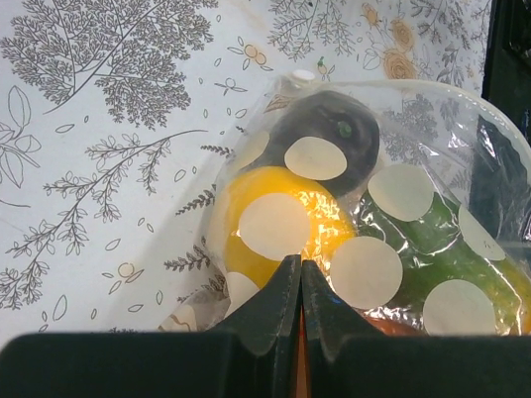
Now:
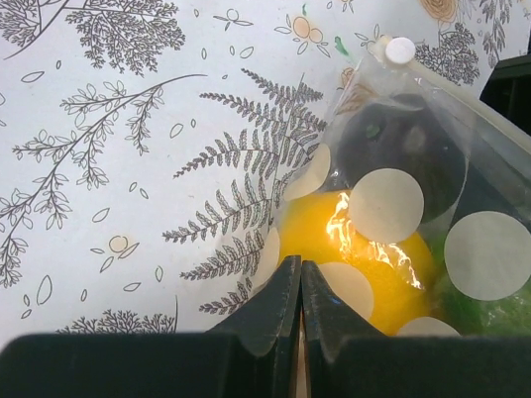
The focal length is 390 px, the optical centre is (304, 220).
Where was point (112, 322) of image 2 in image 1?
hidden
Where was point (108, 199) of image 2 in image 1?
[120, 231]
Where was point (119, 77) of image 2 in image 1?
[135, 130]
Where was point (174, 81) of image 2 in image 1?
[180, 135]
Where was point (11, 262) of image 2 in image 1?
[34, 282]
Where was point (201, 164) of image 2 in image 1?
[199, 205]
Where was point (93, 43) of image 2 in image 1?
[116, 102]
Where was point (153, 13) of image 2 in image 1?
[165, 80]
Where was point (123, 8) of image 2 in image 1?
[141, 75]
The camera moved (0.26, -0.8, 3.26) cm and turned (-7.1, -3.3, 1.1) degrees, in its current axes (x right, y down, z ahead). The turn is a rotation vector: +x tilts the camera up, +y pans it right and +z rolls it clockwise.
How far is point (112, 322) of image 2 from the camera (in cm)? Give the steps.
Match in image 1: hidden, so can't triangulate
Depth ~ 16.2 cm
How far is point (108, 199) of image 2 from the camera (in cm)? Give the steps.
Match in image 1: (120, 231)
Lens distortion: small
Without the rotation = (120, 231) rotated by (7.1, 3.3, -1.1) degrees = (146, 186)
Parallax in x = 146 - 108 = 38 px
Pixels from centre = 146 - 304 = -158 px
Depth = (focal length * move right - pixels from centre * move ahead) / parallax = (390 * 0.26 - (-158) * 3.26) / 38 = (101.4 - (-515.08)) / 38 = 616.48 / 38 = 16.2 cm
